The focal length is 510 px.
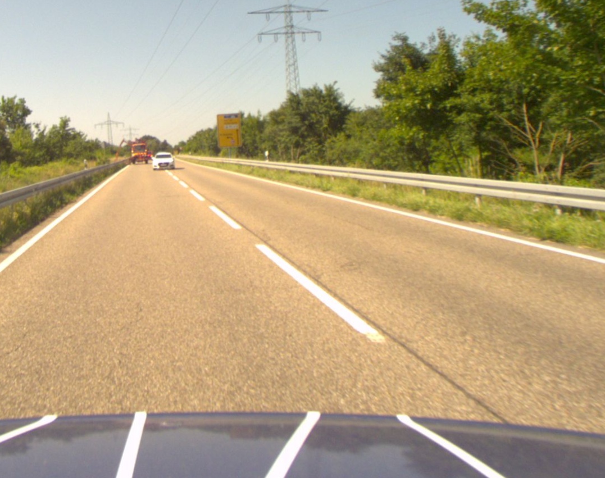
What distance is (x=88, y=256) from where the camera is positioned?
25.6 feet

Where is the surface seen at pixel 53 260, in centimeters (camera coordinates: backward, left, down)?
(-740, 384, 41)

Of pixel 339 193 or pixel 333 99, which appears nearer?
pixel 339 193

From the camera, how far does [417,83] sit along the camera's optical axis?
962 inches

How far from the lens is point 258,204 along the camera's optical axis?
15.4m

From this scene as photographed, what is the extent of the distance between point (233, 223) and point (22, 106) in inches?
2360

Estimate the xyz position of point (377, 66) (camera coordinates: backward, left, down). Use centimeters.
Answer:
(-2765, -363, -886)

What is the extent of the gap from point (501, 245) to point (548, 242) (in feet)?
2.52

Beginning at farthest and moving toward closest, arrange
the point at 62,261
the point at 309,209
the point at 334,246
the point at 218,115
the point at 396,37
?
the point at 218,115, the point at 396,37, the point at 309,209, the point at 334,246, the point at 62,261

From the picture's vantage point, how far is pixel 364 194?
1574cm

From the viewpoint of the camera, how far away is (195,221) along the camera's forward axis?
12.1m

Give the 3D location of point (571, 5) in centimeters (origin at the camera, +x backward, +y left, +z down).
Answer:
(-1540, -670, -621)

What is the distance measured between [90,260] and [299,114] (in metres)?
36.7

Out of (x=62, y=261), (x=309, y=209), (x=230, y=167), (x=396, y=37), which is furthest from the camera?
(x=230, y=167)

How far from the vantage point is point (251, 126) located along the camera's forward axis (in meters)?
64.9

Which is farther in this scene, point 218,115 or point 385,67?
point 218,115

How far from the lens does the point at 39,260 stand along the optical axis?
7332mm

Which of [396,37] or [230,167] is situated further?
[230,167]

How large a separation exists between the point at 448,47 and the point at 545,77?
8.93 m

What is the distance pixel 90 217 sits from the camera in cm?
1210

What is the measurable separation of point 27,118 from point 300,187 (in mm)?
52003

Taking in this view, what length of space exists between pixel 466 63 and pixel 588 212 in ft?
59.2

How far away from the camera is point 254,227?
11134 mm
